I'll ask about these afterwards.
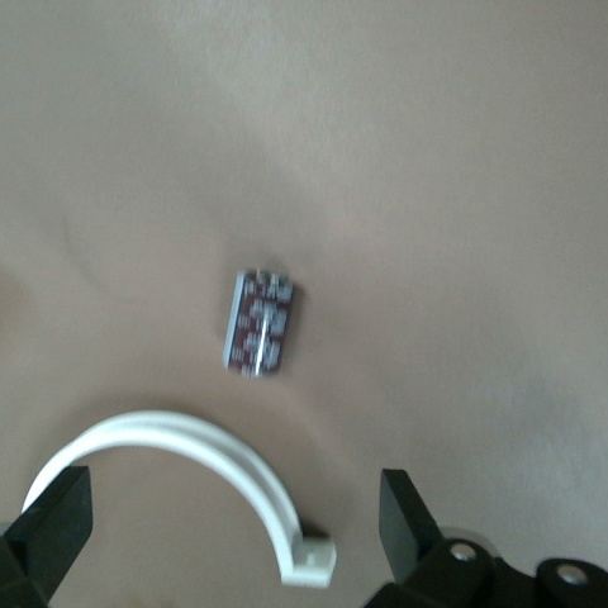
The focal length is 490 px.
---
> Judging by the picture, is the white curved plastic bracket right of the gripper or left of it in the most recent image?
left
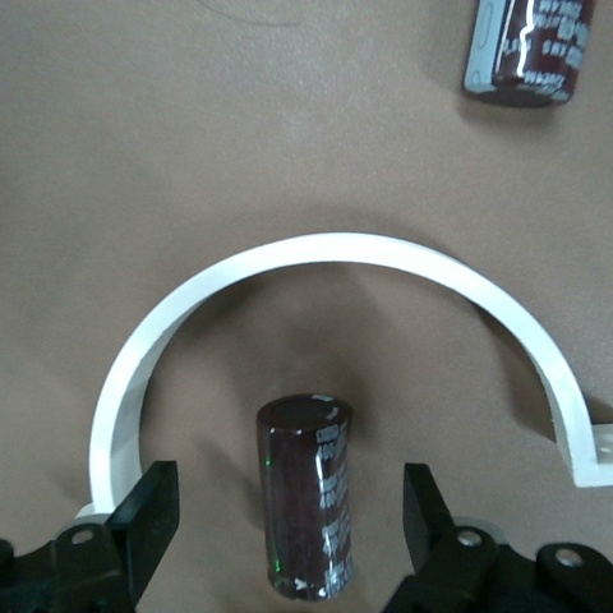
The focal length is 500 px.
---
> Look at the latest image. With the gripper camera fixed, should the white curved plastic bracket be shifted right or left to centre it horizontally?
left
